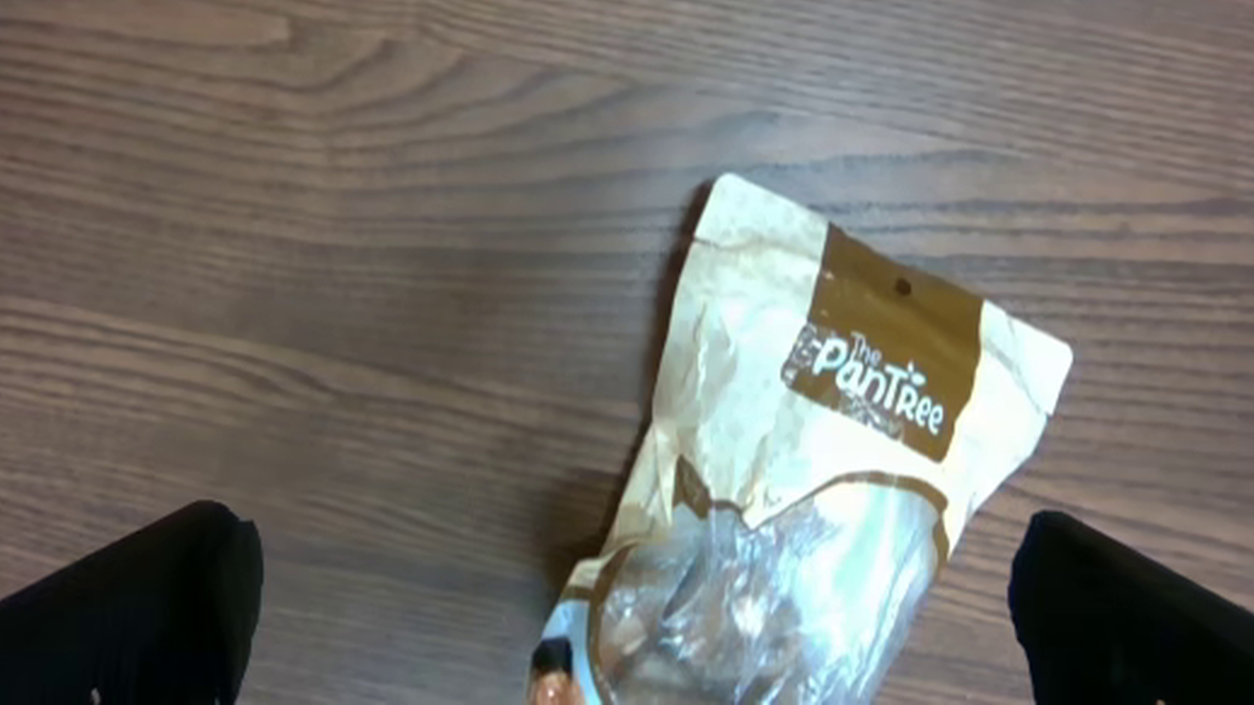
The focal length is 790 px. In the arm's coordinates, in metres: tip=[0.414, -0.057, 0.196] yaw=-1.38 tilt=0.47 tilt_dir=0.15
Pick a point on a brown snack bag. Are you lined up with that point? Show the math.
Brown snack bag: pixel (856, 387)
Spot straight below the gripper: (607, 370)
Gap right in the image ≈ 0.082 m
Gap up in the image ≈ -0.001 m
Image right, in the arm's axes = (cos(yaw), sin(yaw)) = (cos(-1.38), sin(-1.38)) = (0.190, -0.982)
Image up, in the arm's axes = (-sin(yaw), cos(yaw)) = (0.982, 0.190)
Move = gap right · image right + gap up · image up = 0.082 · (0.190, -0.982) + (-0.001) · (0.982, 0.190) = (0.015, -0.081) m
Goal = tip + move = (0.414, -0.057) + (0.015, -0.081) = (0.429, -0.138) m
Distance to move = √(0.015² + (-0.081)²) = 0.082 m
Lined up (within 0.02 m)? 0.082 ≥ 0.02, so no
